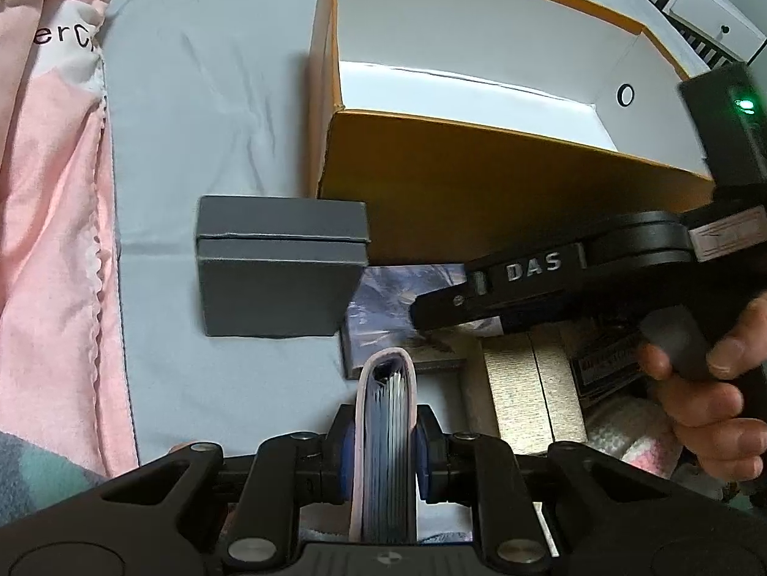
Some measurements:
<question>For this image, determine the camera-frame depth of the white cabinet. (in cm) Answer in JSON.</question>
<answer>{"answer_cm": 86.8}</answer>
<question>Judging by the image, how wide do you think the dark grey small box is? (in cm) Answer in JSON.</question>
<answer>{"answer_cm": 7.1}</answer>
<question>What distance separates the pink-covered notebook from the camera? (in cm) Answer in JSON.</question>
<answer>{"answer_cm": 13.6}</answer>
